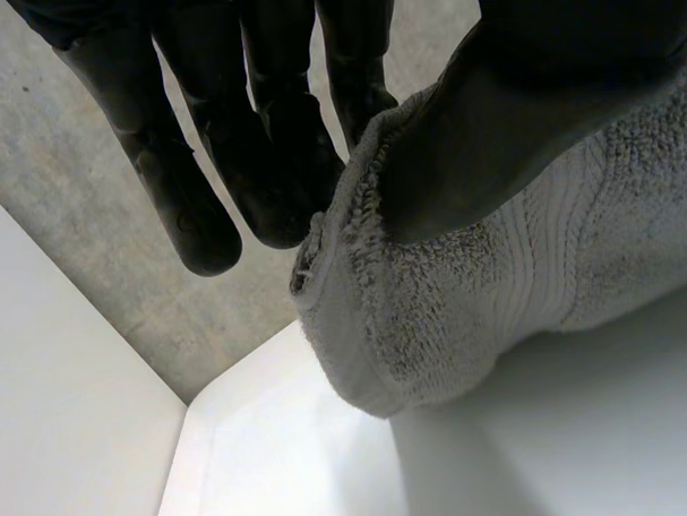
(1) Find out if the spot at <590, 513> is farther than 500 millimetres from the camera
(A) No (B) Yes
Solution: (A) No
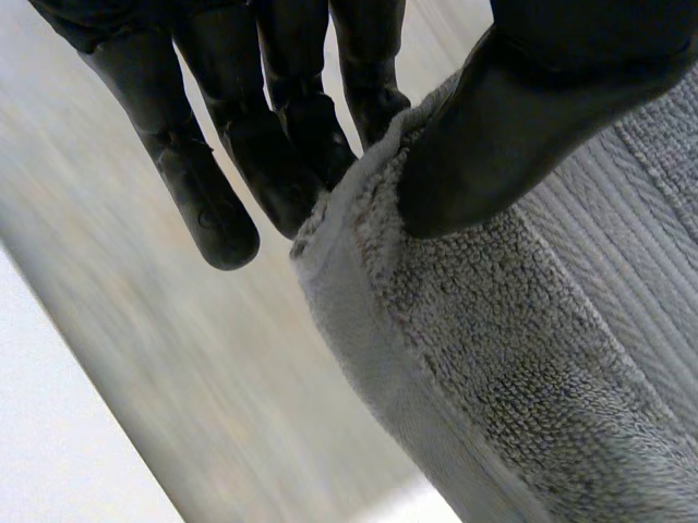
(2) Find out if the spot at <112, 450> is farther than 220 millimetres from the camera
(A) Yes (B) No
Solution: (A) Yes
